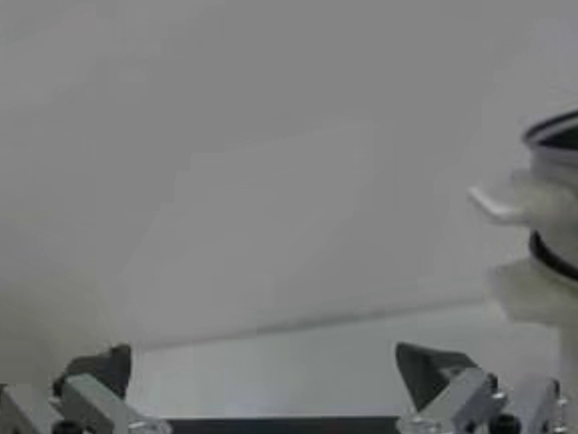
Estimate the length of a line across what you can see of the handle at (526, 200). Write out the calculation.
Physical size ≈ 5.8 cm
Edge pixels: (472, 200), (576, 200)
Apparent size = 576 - 472 = 104 px
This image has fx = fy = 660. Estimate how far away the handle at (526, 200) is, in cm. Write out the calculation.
Distance from the camera = focal length × physical size / apparent size = 660 × 5.8 / 104 = 36.8 cm
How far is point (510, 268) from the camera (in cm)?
43.2
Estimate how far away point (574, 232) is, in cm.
36.2
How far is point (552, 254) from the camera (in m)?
0.40
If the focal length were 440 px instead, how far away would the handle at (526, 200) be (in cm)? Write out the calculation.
Distance from the camera = focal length × physical size / apparent size = 440 × 5.8 / 104 = 24.5 cm
